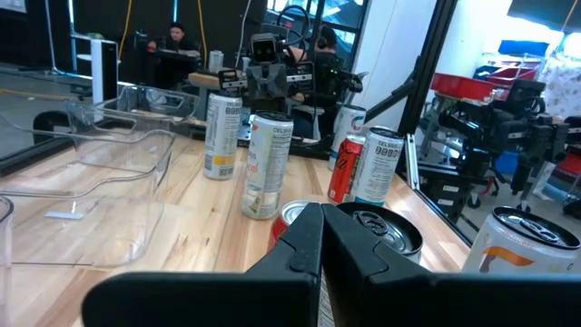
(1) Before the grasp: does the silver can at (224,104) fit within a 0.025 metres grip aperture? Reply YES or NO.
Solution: NO
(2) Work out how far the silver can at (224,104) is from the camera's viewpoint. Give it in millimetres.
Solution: 448 millimetres
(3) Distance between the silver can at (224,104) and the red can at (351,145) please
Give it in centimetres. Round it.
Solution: 22 centimetres
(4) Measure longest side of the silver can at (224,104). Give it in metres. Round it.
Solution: 0.13 metres
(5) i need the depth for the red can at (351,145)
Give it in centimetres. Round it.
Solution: 50 centimetres
